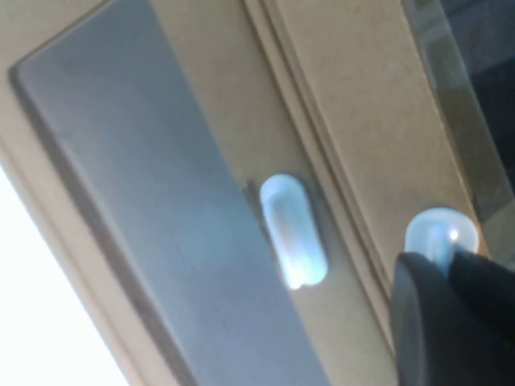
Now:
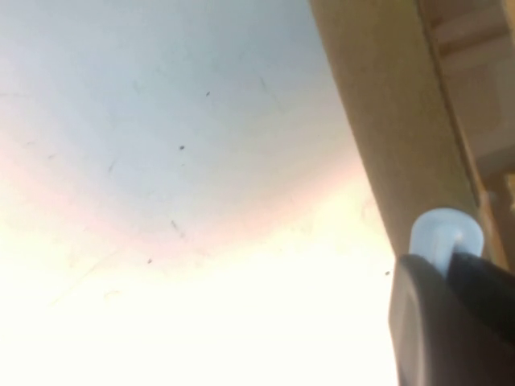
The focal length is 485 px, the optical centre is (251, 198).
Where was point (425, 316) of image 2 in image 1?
on the gripper
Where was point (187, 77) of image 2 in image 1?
out of view
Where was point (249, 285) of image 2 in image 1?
out of view
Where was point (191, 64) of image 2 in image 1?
out of view
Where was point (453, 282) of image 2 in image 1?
on the gripper
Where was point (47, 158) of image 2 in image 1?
out of view
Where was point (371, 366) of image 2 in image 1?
out of view
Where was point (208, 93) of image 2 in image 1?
out of view
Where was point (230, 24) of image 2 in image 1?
out of view
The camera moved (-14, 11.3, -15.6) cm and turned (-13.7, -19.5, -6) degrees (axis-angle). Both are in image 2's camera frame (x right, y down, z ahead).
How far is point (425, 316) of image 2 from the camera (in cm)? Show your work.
Match in image 1: it moves with the camera, so can't triangulate
Estimated depth ≈ 8.9 cm
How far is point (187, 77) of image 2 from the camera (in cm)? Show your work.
Match in image 1: out of view, so can't triangulate
Estimated depth ≈ 28.7 cm
